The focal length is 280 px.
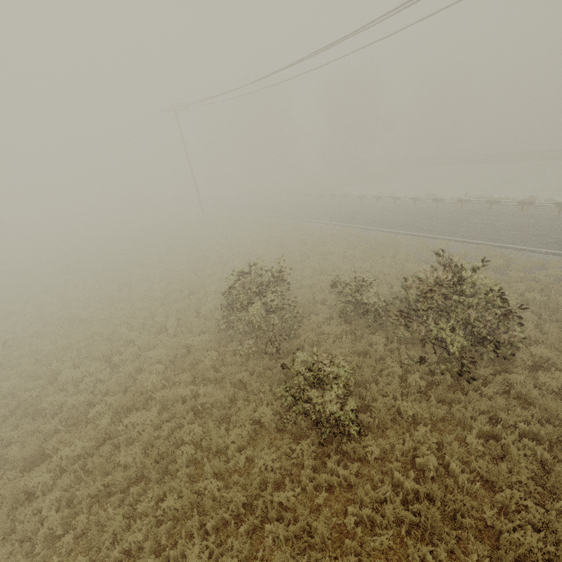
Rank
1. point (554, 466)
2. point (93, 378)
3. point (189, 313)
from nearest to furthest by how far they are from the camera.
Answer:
point (554, 466) < point (93, 378) < point (189, 313)

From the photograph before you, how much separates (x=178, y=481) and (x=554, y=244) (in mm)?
19800

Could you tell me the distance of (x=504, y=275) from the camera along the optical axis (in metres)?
13.3

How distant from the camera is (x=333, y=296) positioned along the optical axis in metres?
13.4

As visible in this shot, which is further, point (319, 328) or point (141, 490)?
point (319, 328)

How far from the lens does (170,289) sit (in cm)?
1655

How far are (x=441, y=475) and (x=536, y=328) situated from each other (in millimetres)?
7138

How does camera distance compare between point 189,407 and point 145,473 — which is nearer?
point 145,473

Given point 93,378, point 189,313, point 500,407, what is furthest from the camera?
point 189,313

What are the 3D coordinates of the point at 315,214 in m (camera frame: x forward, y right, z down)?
(28.34, 3.50, -6.69)

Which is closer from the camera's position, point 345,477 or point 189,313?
point 345,477

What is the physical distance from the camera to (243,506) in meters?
6.30

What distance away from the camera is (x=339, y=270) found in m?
16.0

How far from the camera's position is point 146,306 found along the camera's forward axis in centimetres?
1507

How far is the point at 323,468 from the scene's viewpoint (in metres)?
6.68

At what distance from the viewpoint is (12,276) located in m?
24.0

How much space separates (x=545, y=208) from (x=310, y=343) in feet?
73.4

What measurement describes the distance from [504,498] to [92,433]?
1009 cm

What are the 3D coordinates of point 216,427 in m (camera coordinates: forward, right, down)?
(8.25, -1.89, 4.29)

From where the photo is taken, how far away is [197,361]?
411 inches

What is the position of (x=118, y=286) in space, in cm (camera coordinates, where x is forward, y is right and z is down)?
(1809, -1043, 37)
